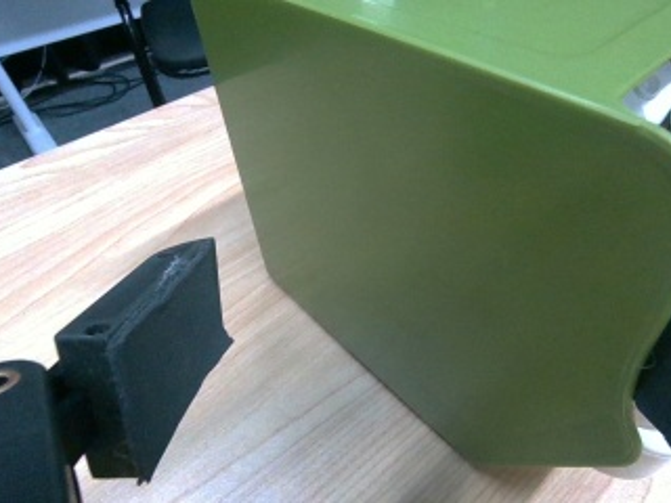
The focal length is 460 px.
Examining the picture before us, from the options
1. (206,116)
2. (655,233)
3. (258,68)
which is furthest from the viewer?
(206,116)

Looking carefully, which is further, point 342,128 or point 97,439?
point 342,128

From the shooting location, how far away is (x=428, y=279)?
4.26 inches

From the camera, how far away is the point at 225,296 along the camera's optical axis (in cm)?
20.9

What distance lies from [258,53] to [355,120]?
1.45 inches

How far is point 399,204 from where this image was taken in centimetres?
10.2

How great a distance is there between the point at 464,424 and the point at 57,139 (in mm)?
1742

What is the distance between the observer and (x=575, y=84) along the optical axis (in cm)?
6.1

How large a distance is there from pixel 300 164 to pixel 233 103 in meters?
0.035

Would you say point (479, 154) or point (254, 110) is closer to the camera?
point (479, 154)

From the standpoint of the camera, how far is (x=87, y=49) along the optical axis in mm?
1696

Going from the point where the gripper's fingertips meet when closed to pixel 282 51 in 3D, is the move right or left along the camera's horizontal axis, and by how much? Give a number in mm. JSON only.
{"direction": "left", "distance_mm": 29}

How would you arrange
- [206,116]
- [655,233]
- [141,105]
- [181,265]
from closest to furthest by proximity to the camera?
[655,233] < [181,265] < [206,116] < [141,105]

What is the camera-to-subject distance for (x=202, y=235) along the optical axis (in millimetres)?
238

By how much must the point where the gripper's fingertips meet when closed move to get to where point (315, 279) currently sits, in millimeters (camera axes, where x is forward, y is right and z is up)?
(54, -24, -3)

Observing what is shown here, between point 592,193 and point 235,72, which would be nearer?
point 592,193

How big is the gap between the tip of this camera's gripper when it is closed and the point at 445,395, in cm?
4.4

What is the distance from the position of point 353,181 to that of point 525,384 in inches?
2.44

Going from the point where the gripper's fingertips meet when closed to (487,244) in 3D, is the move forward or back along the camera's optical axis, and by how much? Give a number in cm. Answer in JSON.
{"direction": "back", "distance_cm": 2.7}

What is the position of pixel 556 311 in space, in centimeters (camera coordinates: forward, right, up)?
(8.0, 4.0, -1.1)

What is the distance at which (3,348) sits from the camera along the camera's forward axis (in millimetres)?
199

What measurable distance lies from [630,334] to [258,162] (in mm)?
118

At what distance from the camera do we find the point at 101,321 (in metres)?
0.069

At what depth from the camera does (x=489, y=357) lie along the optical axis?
0.105 metres

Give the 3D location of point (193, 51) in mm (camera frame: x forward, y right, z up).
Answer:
(872, -265, 378)

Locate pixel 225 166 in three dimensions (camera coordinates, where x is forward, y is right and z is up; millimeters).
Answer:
(279, -66, 51)
